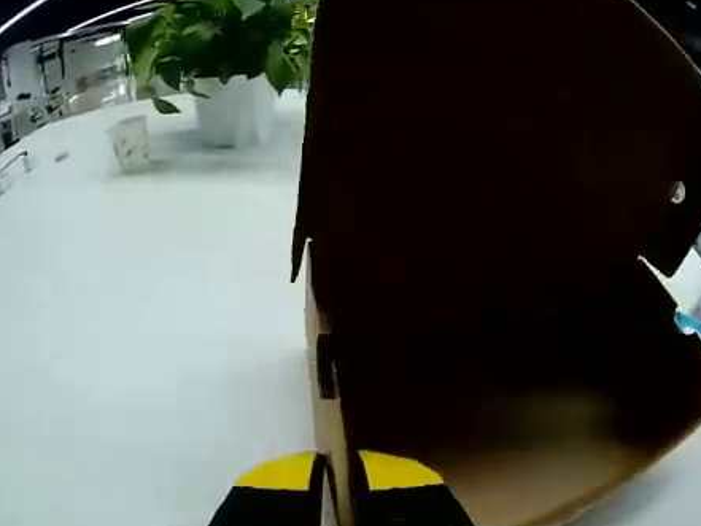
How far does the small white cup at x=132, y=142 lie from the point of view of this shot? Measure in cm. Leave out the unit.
41.6
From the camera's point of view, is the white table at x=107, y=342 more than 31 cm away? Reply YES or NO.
NO
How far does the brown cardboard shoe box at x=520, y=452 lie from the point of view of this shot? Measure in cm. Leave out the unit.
15.2
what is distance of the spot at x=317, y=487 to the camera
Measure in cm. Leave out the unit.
8.0
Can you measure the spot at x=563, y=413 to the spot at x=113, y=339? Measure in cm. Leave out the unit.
33.0
